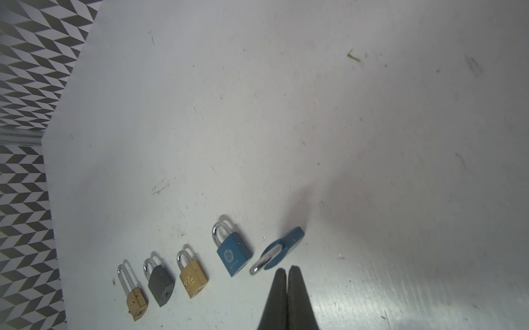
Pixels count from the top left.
Longest visible extent of the brass padlock seen at column 193, row 278?
47 mm end to end.
What's the as-the-crow-flies distance from the brass padlock seen at column 193, row 278 to the blue padlock seen at column 234, row 252?
66 mm or so.
I need to know which is nearer the camera, the grey padlock seen at column 160, row 282 or the brass padlock seen at column 193, row 278.
The brass padlock is closest.
What's the range from the camera to the blue padlock seen at column 234, row 252?
The depth is 148 mm.
